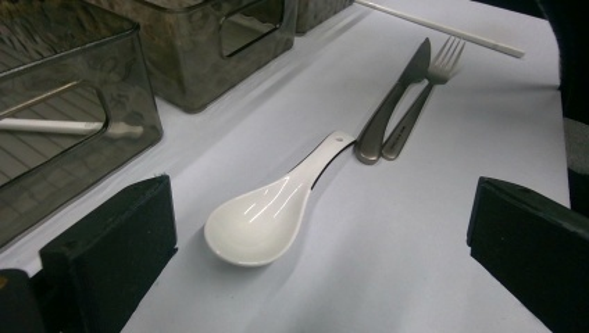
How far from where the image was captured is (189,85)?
0.213m

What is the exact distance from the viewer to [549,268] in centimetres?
6.4

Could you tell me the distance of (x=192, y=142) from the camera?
0.211m

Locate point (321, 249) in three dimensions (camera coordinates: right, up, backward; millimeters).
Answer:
(15, -46, -168)

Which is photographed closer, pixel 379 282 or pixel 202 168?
pixel 379 282

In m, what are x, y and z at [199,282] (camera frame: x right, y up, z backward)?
(-0.047, -0.057, -0.149)

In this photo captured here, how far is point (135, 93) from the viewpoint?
17.4cm

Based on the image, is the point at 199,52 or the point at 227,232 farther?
the point at 199,52

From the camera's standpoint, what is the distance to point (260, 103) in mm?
248

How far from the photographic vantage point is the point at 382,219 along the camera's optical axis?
185mm

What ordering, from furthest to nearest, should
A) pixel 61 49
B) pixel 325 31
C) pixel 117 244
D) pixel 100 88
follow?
pixel 325 31, pixel 61 49, pixel 100 88, pixel 117 244

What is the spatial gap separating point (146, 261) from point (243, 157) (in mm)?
138

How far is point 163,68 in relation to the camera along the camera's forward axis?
0.209 m

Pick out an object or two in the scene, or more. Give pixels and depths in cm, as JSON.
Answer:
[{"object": "white soup spoon", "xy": [270, 214], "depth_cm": 17.9}, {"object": "knife", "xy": [389, 104], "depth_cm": 26.0}]

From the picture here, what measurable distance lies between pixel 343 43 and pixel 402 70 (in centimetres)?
7.1

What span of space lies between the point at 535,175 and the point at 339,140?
0.498 ft

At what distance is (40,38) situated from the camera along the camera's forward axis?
0.742 ft

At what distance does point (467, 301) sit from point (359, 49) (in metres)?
0.264
